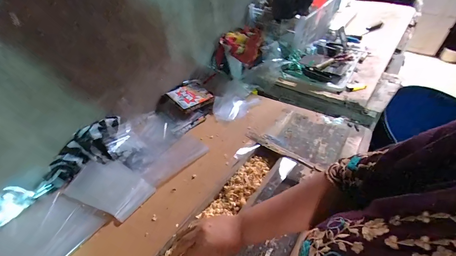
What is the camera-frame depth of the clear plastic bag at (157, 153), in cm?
74.9
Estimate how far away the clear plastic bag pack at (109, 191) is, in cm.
64.2
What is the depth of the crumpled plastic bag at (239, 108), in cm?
86.4
